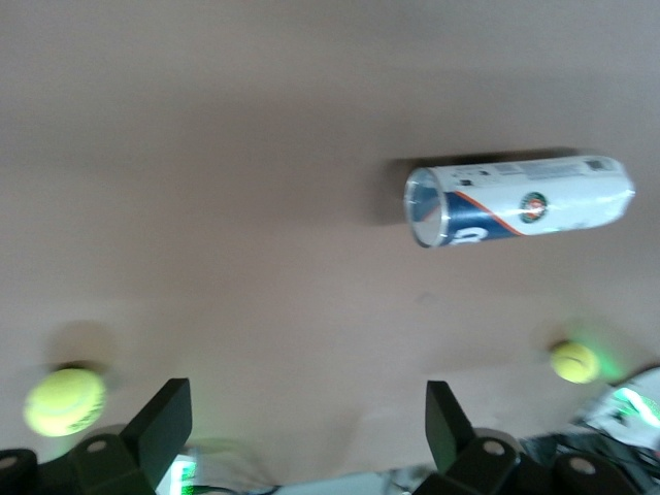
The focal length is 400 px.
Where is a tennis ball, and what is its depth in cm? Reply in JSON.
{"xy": [67, 401], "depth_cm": 40.7}
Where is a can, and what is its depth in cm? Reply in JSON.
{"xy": [482, 201], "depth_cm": 34.9}
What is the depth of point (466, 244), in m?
0.476
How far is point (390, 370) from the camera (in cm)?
61.1
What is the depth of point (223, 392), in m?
0.539
